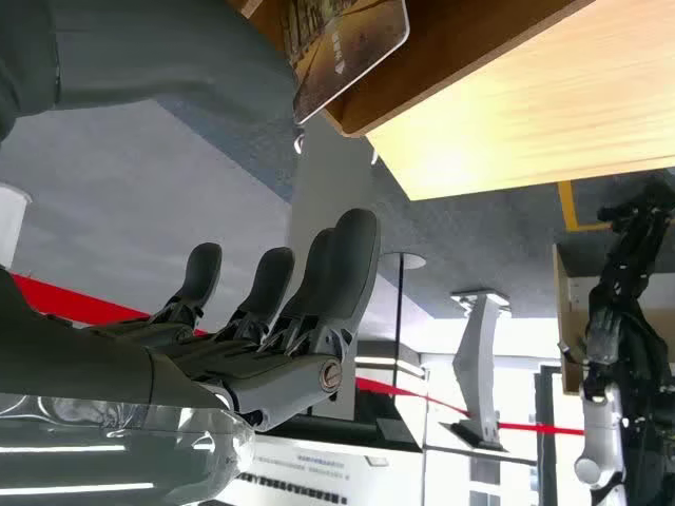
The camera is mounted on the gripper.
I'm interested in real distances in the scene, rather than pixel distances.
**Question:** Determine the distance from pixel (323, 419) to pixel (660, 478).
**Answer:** About 1207 mm

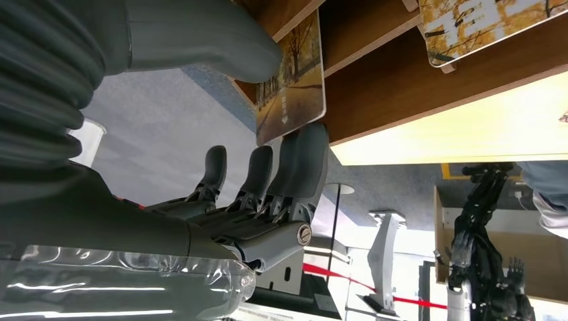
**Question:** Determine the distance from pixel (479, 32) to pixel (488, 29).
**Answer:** About 2 mm

